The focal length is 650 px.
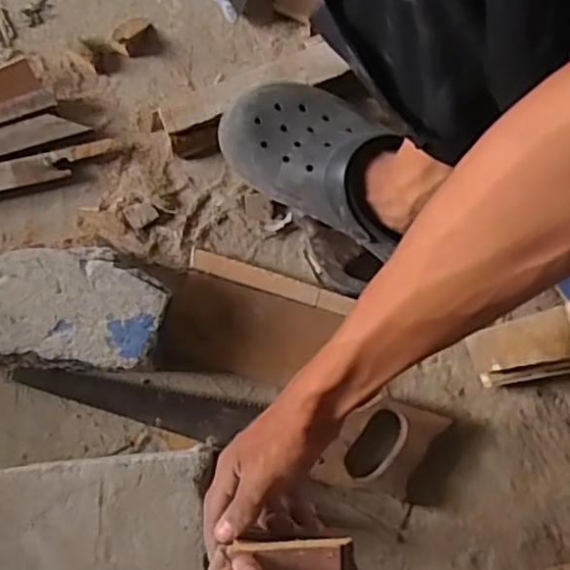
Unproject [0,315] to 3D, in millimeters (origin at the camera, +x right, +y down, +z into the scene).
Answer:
(-269, 29, 590)

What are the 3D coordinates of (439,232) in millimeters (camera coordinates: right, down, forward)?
(79, -28, 346)

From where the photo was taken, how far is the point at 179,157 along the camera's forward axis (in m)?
0.697

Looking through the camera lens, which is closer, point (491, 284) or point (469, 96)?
point (491, 284)

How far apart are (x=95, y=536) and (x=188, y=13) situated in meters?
0.563

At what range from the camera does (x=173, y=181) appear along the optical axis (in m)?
0.693

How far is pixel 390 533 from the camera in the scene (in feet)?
2.102

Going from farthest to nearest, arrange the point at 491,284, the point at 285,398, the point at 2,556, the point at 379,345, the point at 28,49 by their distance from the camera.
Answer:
1. the point at 28,49
2. the point at 2,556
3. the point at 285,398
4. the point at 379,345
5. the point at 491,284

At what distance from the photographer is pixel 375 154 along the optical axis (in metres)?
0.579

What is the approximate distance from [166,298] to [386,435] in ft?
0.819

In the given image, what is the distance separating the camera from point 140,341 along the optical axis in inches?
23.27

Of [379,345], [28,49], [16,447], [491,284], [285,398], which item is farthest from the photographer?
[28,49]

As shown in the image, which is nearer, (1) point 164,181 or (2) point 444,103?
(2) point 444,103

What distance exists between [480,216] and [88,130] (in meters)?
0.484

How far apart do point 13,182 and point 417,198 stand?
41.6 cm

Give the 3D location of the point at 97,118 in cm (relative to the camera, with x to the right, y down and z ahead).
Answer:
(-20.8, -18.5, 70.6)

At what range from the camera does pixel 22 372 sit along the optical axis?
2.080 ft

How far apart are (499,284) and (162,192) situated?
43.0 centimetres

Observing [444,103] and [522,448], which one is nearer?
[444,103]

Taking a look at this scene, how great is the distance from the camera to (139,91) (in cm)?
70.8

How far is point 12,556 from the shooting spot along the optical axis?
1.834 ft

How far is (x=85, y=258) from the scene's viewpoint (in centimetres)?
61.2

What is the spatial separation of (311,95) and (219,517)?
0.392m
